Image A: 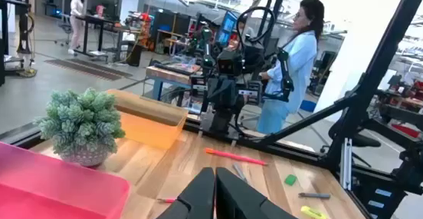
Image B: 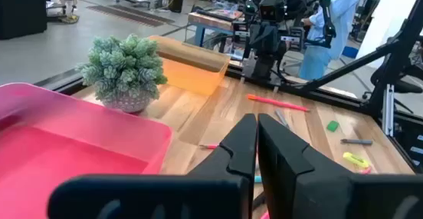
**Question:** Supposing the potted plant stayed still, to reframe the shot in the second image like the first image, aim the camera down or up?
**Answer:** up

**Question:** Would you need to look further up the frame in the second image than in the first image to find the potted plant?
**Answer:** yes

